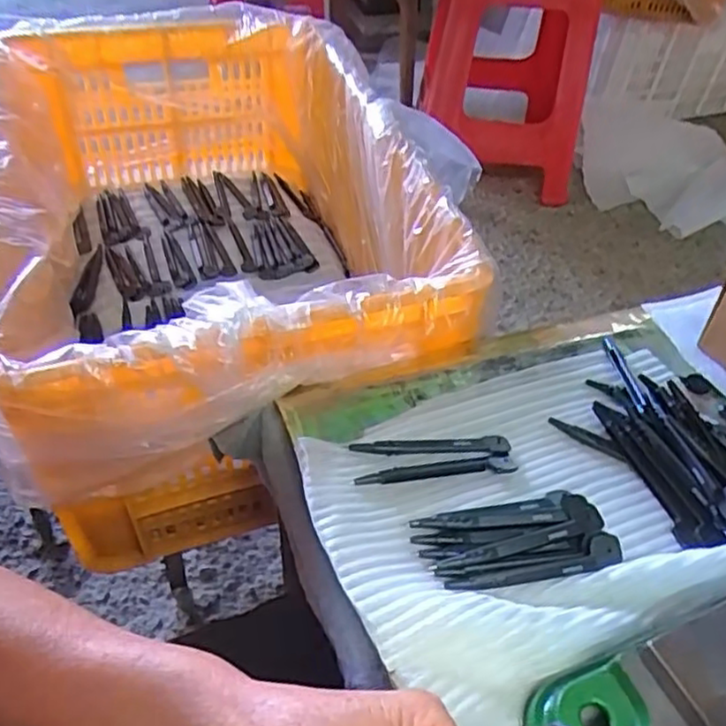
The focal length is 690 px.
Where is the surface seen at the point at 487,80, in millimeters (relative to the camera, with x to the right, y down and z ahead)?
(254, -579, 1425)

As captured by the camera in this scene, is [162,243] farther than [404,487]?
Yes

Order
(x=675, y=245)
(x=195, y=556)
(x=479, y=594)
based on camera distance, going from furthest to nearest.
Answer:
(x=675, y=245)
(x=195, y=556)
(x=479, y=594)

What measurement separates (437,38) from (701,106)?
2.407ft

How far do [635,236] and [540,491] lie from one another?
1144 mm

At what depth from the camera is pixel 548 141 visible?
1.291m

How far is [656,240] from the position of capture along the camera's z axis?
1391 mm

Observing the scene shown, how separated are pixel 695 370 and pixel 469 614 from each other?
25.8 centimetres

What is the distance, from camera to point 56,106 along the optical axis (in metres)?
0.687

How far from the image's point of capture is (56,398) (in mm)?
408

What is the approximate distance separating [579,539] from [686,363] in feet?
0.589

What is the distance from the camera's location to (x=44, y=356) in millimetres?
403

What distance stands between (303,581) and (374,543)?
2.55 inches

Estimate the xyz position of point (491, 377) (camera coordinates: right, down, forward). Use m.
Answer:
(0.086, 0.010, 0.467)

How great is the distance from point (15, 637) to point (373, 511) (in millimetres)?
181

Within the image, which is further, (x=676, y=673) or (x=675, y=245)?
(x=675, y=245)

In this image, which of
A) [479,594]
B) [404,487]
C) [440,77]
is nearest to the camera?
[479,594]

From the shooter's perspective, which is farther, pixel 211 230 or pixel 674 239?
pixel 674 239

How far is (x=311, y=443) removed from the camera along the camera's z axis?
0.394 m

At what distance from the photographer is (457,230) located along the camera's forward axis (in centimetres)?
51.1

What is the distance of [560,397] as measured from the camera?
461 millimetres

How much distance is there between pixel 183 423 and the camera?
439 mm

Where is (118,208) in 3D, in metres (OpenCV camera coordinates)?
(-0.265, -0.167, 0.754)
